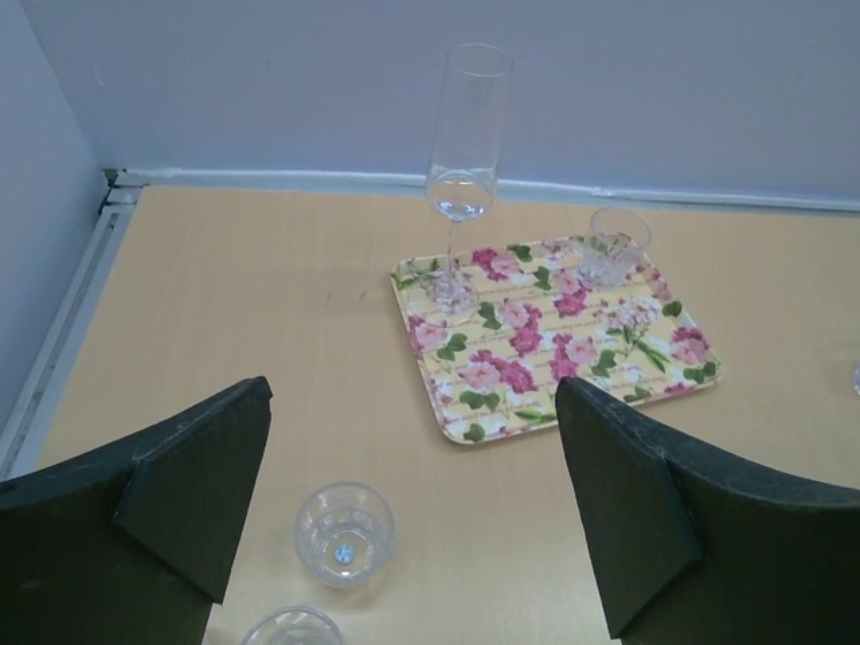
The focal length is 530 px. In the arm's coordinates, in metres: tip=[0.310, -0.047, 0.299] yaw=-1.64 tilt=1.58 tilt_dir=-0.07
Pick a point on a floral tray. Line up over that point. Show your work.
Floral tray: pixel (539, 329)
Spot straight below the gripper: (382, 610)
Offset right in the image ≈ 0.144 m
Offset up in the image ≈ 0.256 m
Image right, in the arm's axes = (cos(yaw), sin(yaw)) = (cos(-1.64), sin(-1.64)) = (-0.069, -0.998)
Image up, in the arm's axes = (-sin(yaw), cos(yaw)) = (0.998, -0.069)
Move = offset right × image right + offset up × image up = 0.144 × (-0.069, -0.998) + 0.256 × (0.998, -0.069) = (0.246, -0.161) m
Goal = tip + move = (0.310, -0.047) + (0.246, -0.161) = (0.556, -0.208) m
Distance to move = √(0.246² + (-0.161)²) = 0.294 m
Lined up already (within 0.02 m)? 0.294 ≥ 0.02, so no
